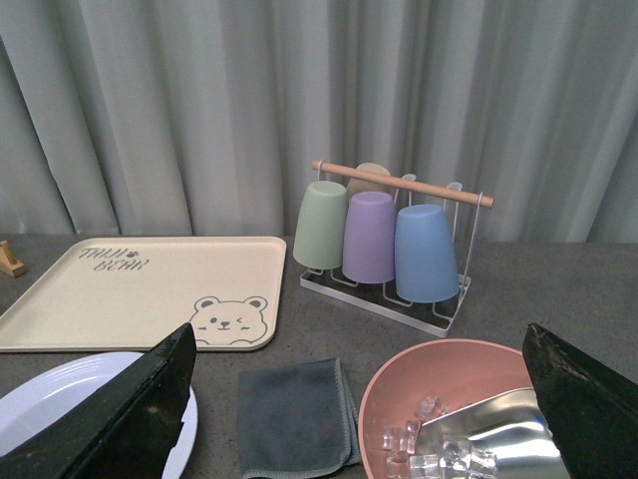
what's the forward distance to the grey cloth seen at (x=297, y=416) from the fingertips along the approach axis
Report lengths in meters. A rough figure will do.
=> approximately 0.19 meters
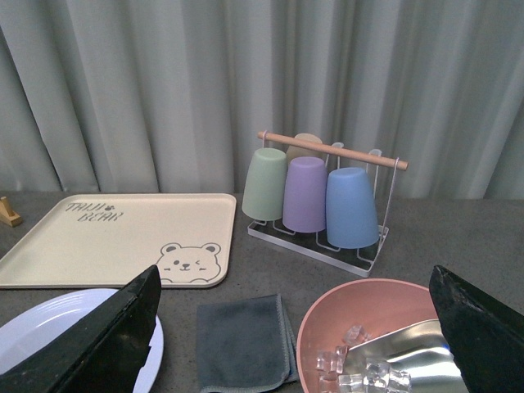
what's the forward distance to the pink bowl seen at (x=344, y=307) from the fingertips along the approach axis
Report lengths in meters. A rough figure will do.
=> approximately 0.19 meters
